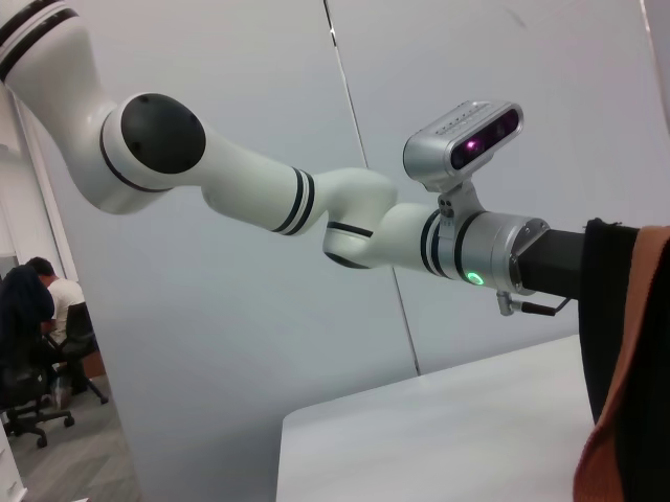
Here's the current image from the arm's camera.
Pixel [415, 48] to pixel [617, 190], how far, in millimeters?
328

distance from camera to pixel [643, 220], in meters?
0.854

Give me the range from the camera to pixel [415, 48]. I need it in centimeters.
82.0

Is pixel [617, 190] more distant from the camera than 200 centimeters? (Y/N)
N.

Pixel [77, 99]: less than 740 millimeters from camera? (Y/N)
Y.

